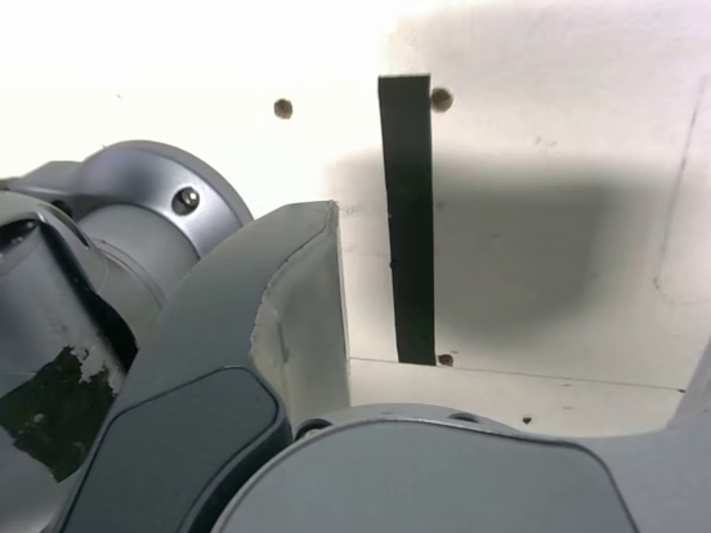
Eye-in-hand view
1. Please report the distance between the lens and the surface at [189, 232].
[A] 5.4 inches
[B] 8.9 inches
B
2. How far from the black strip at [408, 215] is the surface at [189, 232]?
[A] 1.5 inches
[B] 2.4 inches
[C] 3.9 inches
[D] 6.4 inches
C
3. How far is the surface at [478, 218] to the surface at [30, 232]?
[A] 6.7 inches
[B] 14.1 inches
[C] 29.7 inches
A
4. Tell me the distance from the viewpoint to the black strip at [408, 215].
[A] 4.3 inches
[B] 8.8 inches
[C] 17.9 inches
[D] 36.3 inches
B
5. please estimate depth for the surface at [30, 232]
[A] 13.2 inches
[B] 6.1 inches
B
